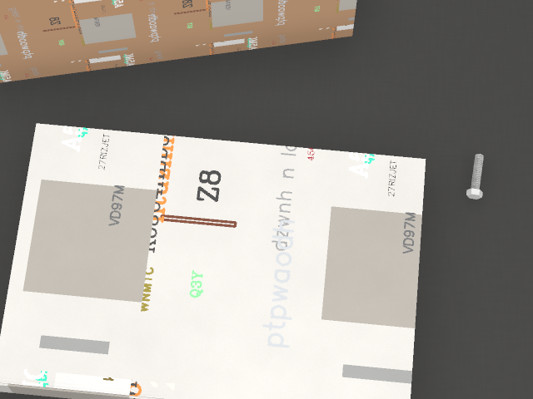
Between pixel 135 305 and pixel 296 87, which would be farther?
pixel 296 87

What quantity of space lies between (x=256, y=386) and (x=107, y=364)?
79 mm

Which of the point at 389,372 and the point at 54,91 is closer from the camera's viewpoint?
the point at 389,372

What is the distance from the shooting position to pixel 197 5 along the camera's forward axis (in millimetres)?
767

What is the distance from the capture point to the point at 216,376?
0.741m

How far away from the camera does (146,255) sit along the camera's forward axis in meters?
0.764

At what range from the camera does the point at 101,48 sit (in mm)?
798

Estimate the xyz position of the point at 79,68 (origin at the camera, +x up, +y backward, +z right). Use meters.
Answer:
(0.076, -0.817, -0.108)

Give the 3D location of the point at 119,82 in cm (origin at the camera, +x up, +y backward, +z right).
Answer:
(6.8, -82.0, -8.5)

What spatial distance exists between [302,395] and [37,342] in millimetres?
142

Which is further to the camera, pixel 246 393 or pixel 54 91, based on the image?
pixel 54 91

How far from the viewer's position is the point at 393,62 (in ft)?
2.706

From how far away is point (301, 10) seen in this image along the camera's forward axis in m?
0.790

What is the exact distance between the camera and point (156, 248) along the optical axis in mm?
765

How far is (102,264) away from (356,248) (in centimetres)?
13.7

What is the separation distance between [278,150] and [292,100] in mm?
43

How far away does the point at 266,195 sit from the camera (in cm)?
77.6
